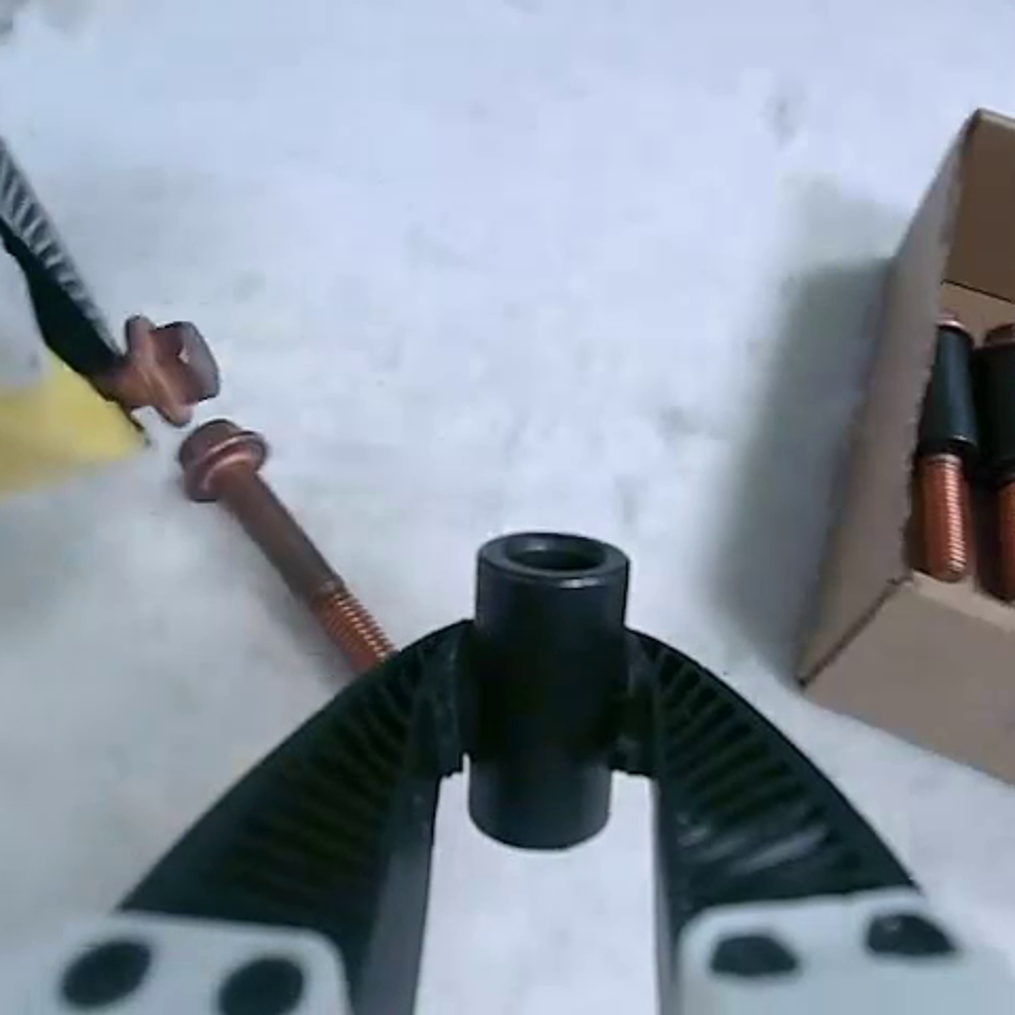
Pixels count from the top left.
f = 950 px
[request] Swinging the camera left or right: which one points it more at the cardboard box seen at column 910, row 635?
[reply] Right
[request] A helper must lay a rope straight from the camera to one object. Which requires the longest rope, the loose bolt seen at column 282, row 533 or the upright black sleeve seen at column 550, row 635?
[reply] The loose bolt
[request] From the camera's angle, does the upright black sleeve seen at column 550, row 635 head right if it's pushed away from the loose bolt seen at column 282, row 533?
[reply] Yes
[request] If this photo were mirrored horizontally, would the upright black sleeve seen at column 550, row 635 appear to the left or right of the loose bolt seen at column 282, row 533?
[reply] Left
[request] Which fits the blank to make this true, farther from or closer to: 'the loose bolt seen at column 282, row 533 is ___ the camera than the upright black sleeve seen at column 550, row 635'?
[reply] Farther from
